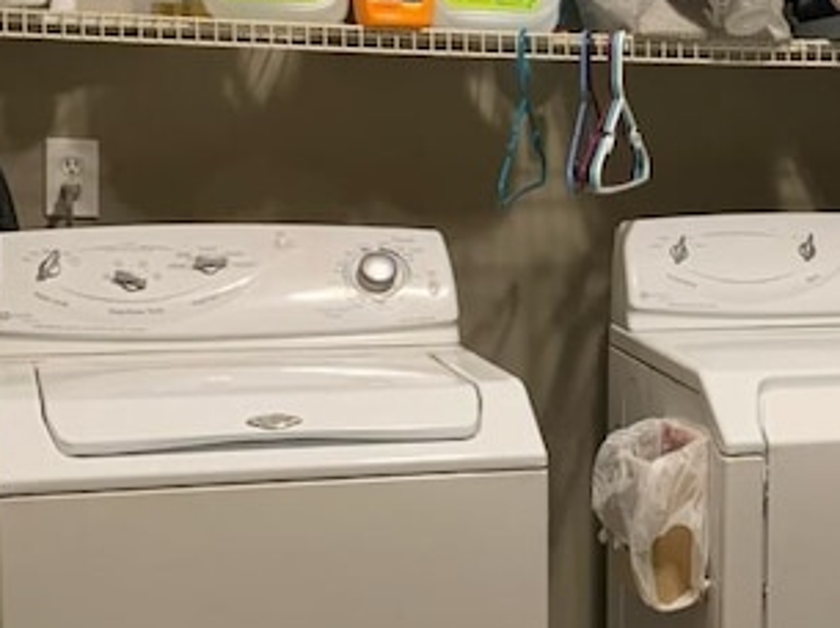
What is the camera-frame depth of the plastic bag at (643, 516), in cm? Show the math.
Edge pixels: (656, 418), (656, 612)
Actual span parallel to the image plane: about 26.6 cm
Span in pixels = 612 - 418 = 194 px
Focal length: about 2010 px
Depth = focal length * actual span / span in pixels = 2010 * 26.6 / 194 = 275.6 cm
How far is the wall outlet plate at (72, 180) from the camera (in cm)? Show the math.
Edge pixels: (72, 136), (72, 225)
Actual span parallel to the image plane: about 13.3 cm
Span in pixels = 225 - 136 = 89 px
Depth = focal length * actual span / span in pixels = 2010 * 13.3 / 89 = 300.4 cm
